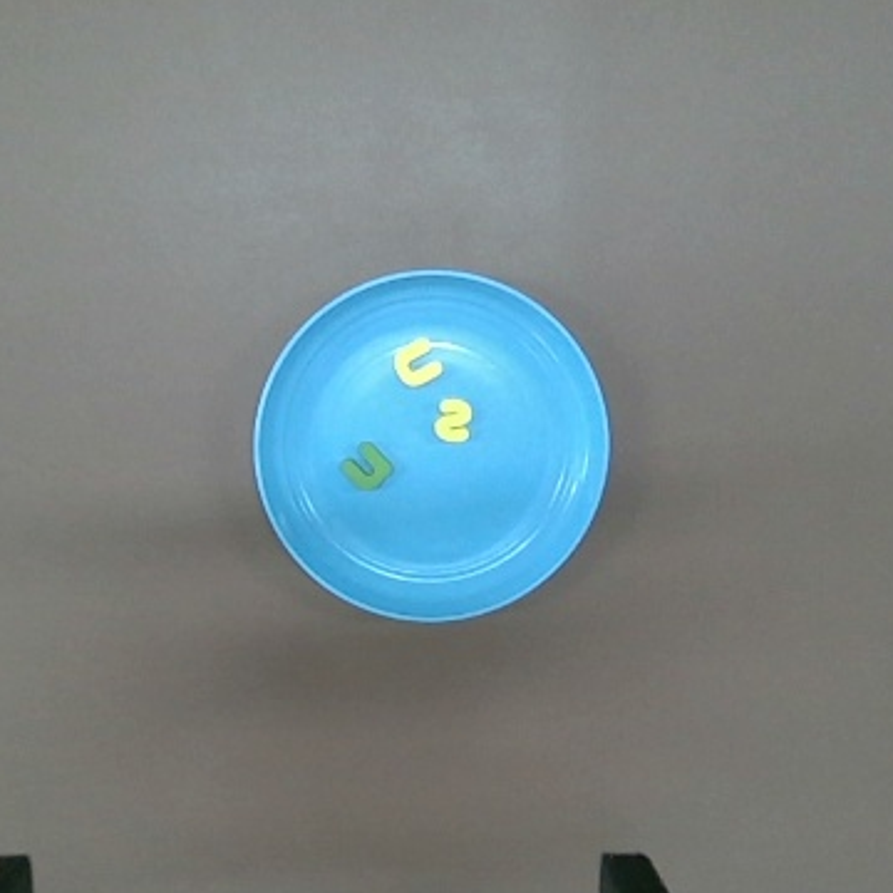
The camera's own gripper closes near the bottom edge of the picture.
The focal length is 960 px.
For the fingers to line up with the blue plate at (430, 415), the hand should shift 1.5 in right.
In the pointing direction, the distance still to close between the jaws and the blue plate is 15.4 in.
Measured in the wrist cam image, the blue plate's vertical distance from the end effector's aim line is 3.3 in up.
